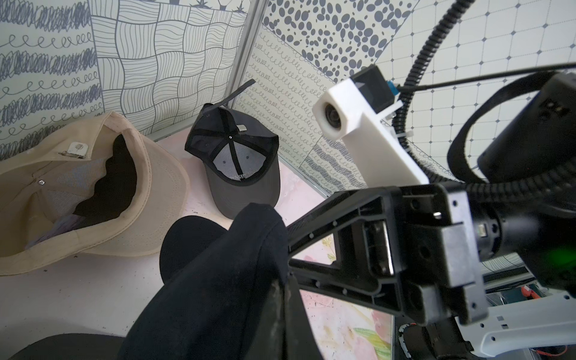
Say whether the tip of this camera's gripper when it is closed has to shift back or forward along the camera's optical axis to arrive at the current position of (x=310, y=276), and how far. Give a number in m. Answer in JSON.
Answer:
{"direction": "forward", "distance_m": 0.028}

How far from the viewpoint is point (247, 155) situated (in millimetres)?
571

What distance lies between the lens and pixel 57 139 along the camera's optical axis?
26.1 cm

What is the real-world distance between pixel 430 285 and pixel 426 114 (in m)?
0.529

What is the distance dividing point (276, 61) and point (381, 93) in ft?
1.809

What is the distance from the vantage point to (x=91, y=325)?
272 mm

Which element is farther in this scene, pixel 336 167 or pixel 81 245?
pixel 336 167

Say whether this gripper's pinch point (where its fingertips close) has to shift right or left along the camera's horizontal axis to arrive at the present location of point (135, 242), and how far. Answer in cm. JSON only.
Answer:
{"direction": "left", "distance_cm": 23.6}

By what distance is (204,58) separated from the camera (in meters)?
0.517

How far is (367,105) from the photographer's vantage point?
0.439 ft

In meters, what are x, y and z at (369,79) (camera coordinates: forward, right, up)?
(0.139, 0.059, 0.061)

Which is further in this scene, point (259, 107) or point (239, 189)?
point (259, 107)

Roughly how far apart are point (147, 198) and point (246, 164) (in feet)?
0.854

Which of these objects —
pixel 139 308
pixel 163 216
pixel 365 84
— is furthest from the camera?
pixel 163 216

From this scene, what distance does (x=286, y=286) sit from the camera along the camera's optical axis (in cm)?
8.6

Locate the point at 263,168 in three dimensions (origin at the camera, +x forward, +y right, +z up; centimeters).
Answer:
(51.6, -5.1, 1.7)

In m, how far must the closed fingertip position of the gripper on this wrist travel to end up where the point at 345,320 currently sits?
0.444

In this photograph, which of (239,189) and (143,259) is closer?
(143,259)

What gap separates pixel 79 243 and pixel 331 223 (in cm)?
33.1

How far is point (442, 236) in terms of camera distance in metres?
0.097

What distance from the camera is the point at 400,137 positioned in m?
0.156

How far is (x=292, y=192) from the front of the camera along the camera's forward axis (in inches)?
23.68

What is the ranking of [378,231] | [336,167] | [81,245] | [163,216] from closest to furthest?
1. [378,231]
2. [81,245]
3. [163,216]
4. [336,167]

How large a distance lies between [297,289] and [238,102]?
2.425ft

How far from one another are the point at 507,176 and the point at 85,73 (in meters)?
0.507

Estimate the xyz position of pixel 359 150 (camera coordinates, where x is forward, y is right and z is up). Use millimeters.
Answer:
(152, 57, 17)

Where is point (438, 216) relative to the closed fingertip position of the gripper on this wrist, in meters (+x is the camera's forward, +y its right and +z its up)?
(0.009, 0.080, 0.031)
